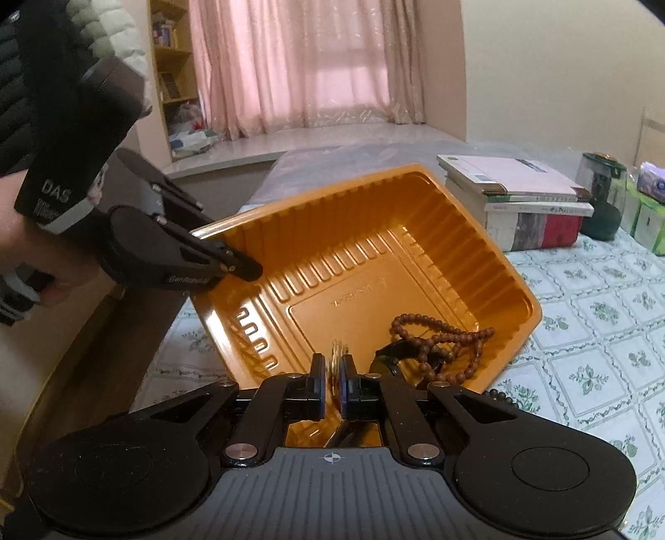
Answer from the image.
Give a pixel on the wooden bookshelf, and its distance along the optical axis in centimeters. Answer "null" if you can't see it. (x=171, y=74), 149 cm
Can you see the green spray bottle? nope
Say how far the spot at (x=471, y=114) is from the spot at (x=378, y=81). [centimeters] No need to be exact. 82
